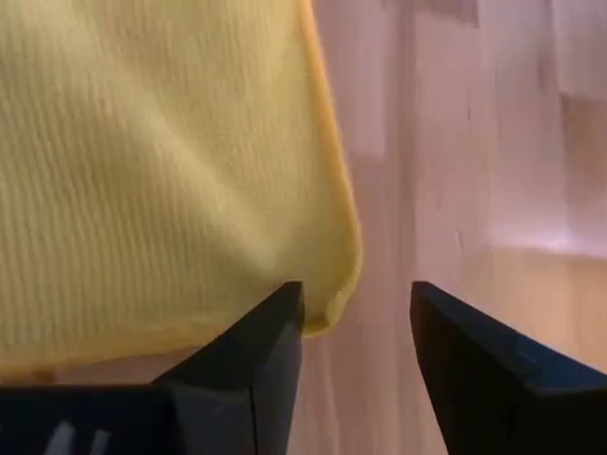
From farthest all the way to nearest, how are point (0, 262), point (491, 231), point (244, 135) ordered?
point (491, 231), point (244, 135), point (0, 262)

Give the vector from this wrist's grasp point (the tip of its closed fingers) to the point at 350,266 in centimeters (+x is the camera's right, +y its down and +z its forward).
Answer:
(0.0, -0.8, 0.8)

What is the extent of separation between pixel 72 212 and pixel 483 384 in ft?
0.299

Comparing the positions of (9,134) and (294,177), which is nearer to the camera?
(9,134)

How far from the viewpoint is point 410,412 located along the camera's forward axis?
0.422 feet

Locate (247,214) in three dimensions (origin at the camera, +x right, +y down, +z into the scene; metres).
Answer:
(-0.015, -0.004, 0.110)

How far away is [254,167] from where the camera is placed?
0.112 metres

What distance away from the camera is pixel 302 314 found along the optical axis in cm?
10.4

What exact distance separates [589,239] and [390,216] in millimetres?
105

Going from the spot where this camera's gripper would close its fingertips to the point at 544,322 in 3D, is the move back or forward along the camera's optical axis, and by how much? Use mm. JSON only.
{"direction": "forward", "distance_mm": 47}

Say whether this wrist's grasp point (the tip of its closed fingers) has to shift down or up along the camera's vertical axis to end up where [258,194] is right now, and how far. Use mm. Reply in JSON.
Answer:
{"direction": "up", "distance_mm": 28}

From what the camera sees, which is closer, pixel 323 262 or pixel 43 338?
pixel 43 338

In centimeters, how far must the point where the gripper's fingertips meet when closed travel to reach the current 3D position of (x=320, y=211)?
2.6

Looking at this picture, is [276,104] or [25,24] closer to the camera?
[25,24]

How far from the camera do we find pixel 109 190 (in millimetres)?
96

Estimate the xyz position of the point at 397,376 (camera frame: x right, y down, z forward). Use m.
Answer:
(0.029, 0.046, 0.127)

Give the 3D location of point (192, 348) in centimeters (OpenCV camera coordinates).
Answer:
(-2.8, 3.0, 10.3)

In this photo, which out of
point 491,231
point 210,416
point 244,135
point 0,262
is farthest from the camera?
point 491,231

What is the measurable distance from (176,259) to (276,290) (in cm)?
2.6

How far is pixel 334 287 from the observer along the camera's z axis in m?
0.115

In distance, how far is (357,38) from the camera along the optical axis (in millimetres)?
124

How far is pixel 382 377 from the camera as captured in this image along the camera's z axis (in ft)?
0.409

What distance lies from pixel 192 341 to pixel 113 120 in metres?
0.056

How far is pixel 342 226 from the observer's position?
0.117m

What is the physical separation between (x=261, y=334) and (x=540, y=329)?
12.9 cm

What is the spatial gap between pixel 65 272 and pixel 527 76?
6.66 inches

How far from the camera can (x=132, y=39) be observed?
3.92 inches
